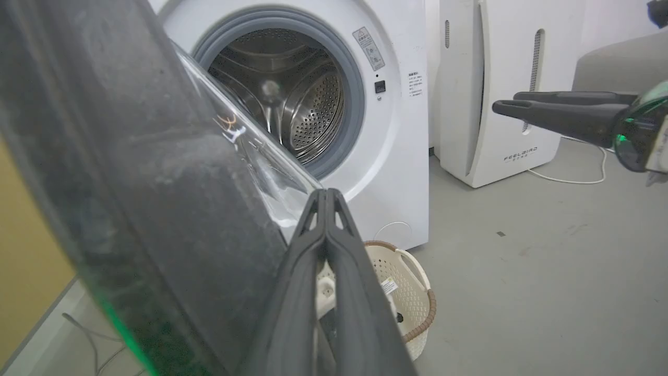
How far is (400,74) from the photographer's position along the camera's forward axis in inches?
19.27

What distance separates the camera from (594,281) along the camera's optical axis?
0.550 metres

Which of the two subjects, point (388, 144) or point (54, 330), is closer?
point (388, 144)

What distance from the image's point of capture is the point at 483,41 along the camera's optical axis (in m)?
0.687

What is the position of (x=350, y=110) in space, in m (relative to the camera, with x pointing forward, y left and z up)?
(0.524, -0.041, 0.147)

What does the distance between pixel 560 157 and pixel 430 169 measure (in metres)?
0.501

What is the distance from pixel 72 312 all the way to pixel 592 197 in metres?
1.739

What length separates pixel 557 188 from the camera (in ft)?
2.755

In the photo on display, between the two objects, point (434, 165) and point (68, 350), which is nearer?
point (68, 350)

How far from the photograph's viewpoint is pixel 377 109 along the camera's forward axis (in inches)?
20.88

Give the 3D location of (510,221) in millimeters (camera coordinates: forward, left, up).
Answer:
(766, -554, -122)

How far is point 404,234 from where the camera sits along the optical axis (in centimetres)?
68.4

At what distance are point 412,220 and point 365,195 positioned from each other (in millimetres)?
170

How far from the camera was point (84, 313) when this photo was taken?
78.5cm

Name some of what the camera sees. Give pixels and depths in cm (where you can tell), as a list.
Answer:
- white appliance (507,66): 70.1 cm
- dark door (130,183)

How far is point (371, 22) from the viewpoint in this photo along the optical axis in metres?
0.450

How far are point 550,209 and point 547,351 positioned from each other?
1.569 ft

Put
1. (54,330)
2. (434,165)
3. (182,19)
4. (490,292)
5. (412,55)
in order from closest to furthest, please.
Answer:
(182,19) < (412,55) < (490,292) < (54,330) < (434,165)
